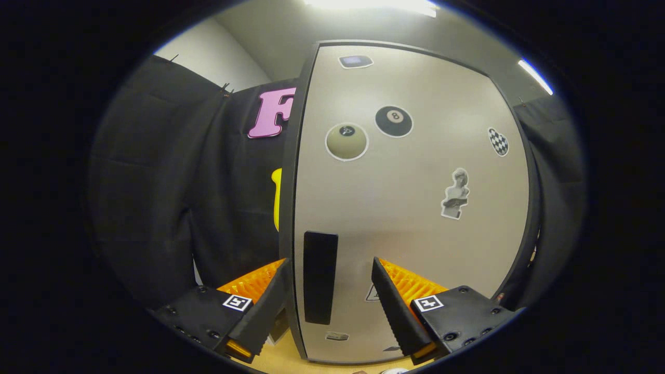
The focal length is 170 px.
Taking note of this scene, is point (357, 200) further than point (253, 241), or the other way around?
point (253, 241)

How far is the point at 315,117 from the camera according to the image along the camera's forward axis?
17.9 centimetres

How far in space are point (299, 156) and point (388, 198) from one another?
4.25 inches

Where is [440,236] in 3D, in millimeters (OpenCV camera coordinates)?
(117, 54, 160)

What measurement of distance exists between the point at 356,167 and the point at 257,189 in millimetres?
590

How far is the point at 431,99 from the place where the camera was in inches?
6.48

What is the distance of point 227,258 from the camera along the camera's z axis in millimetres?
638

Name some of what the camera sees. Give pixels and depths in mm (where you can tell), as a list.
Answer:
- shoe cabinet door (410,208): 165 mm
- bright ceiling light (374,2)

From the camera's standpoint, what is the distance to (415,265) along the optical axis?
0.161 meters

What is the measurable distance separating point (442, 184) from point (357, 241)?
0.118 m

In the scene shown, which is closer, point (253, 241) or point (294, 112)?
point (294, 112)

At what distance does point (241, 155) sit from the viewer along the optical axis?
0.674 m

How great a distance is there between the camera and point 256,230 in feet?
2.086

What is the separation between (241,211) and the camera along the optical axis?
2.129 ft

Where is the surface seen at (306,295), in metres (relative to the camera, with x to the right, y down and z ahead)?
(-0.036, 0.141, 0.168)

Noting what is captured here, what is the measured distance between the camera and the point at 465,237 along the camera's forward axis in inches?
6.15

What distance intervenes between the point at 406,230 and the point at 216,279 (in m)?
0.993
